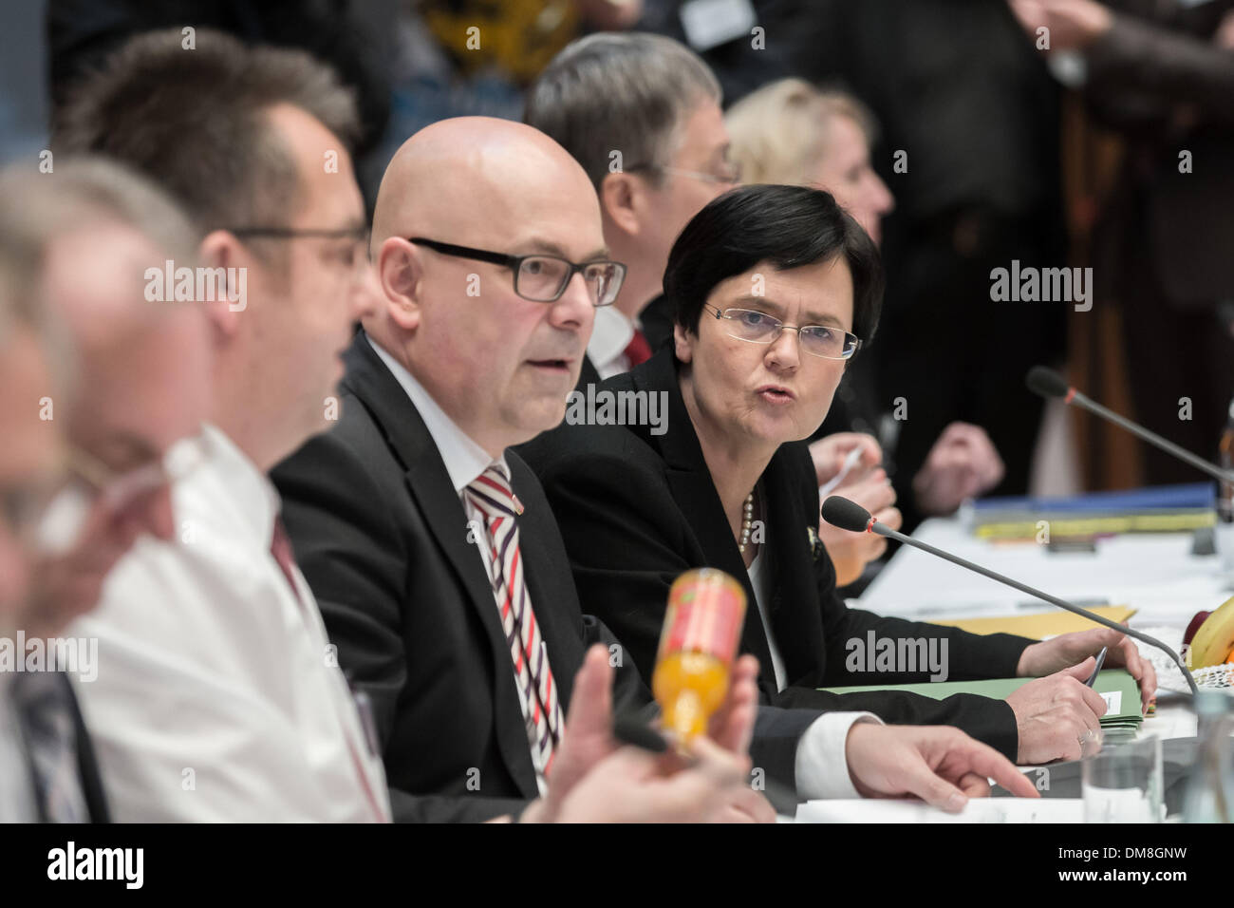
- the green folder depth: 8 feet.
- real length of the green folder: 1 foot.
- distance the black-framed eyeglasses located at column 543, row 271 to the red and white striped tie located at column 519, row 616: 1 foot.
